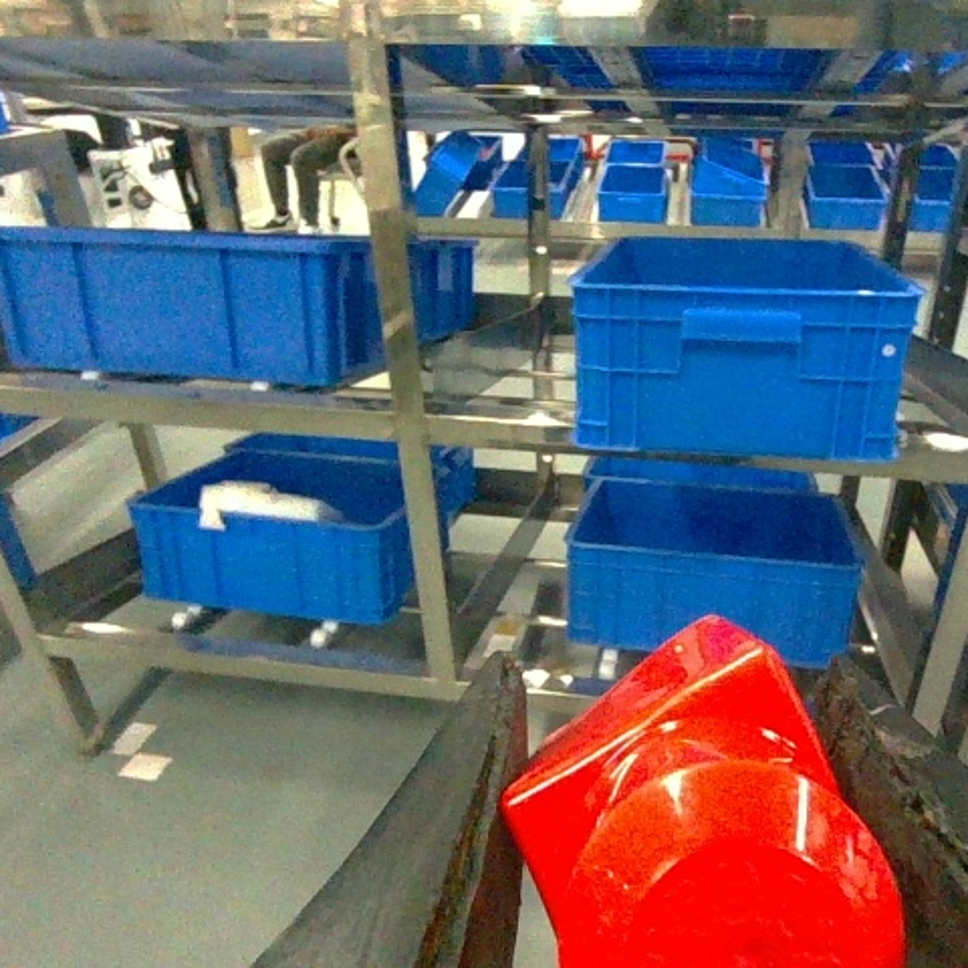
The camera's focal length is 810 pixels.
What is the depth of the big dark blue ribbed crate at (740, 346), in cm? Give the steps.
Real size ≈ 30.0 cm
Edges: (577, 341), (904, 352)
Size in pixels = √((904 − 577)² + (352 − 341)²) = 327 px
Distance from the camera = focal length × real size / size in pixels = 810 × 30.0 / 327 = 74.3 cm
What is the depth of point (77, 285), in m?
0.983
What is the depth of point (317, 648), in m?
1.201
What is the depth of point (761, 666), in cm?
8.6
